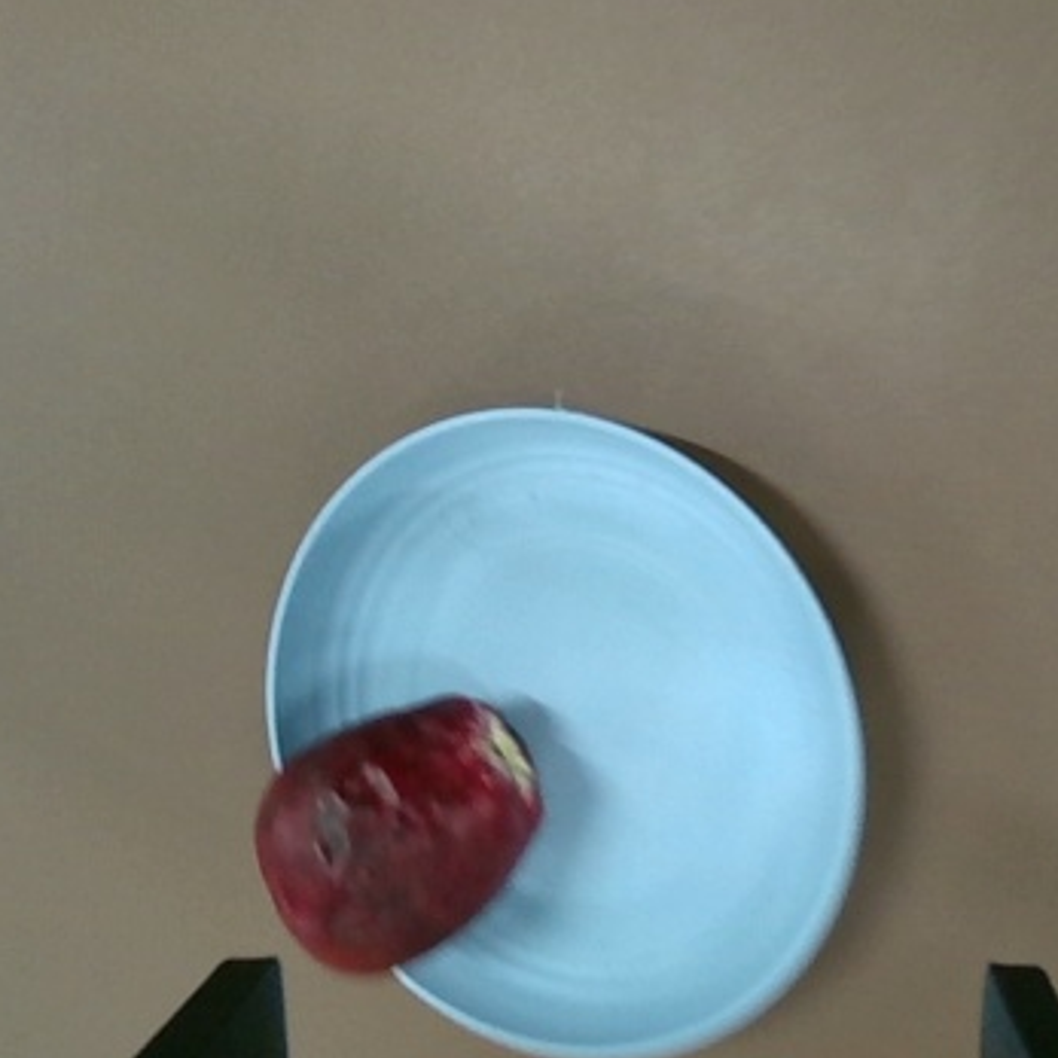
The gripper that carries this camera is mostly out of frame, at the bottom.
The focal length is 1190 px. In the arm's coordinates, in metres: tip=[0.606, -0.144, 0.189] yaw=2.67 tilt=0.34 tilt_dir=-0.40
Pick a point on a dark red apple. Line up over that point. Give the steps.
Dark red apple: pixel (397, 824)
Spot straight below the gripper: (892, 731)
Offset right in the picture ≈ -0.128 m
Offset up in the picture ≈ -0.022 m
Picture right, in the arm's axes = (cos(yaw), sin(yaw)) = (cos(2.67), sin(2.67)) = (-0.891, 0.454)
Picture up, in the arm's axes = (-sin(yaw), cos(yaw)) = (-0.454, -0.891)
Move = offset right * picture right + offset up * picture up = -0.128 * (-0.891, 0.454) + (-0.022) * (-0.454, -0.891) = (0.124, -0.039) m
New position = tip + move = (0.606, -0.144) + (0.124, -0.039) = (0.730, -0.183) m
Length of the move = sqrt(0.124^2 + (-0.039)^2) = 0.130 m
Lined up before the move (within 0.02 m)? 0.130 >= 0.02, so no
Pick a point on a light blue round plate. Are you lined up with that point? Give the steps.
Light blue round plate: pixel (547, 565)
Spot straight below the gripper: (892, 731)
Offset right in the picture ≈ -0.107 m
Offset up in the picture ≈ 0.047 m
Picture right, in the arm's axes = (cos(yaw), sin(yaw)) = (cos(2.67), sin(2.67)) = (-0.891, 0.454)
Picture up, in the arm's axes = (-sin(yaw), cos(yaw)) = (-0.454, -0.891)
Move = offset right * picture right + offset up * picture up = -0.107 * (-0.891, 0.454) + 0.047 * (-0.454, -0.891) = (0.074, -0.090) m
New position = tip + move = (0.606, -0.144) + (0.074, -0.090) = (0.680, -0.234) m
Length of the move = sqrt(0.074^2 + (-0.090)^2) = 0.117 m
Lined up (within 0.02 m)? 0.117 >= 0.02, so no
